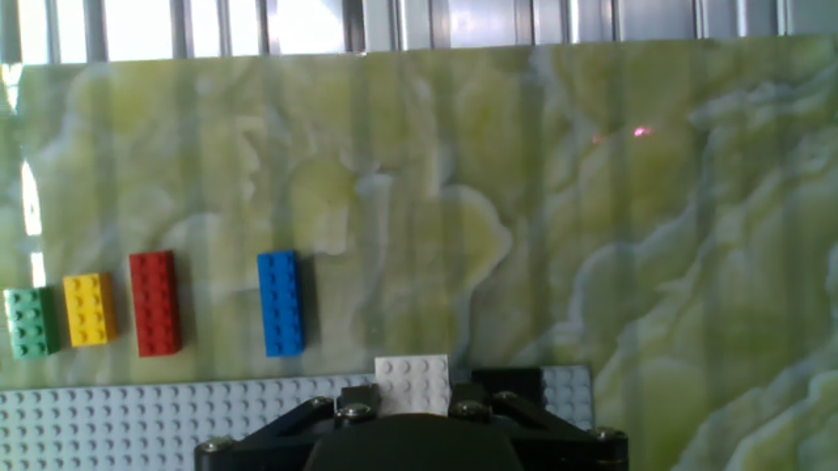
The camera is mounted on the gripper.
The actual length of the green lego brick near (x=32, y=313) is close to 3 centimeters.
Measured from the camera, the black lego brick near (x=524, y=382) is 28 centimeters away.
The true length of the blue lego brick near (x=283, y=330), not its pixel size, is 5 centimeters.
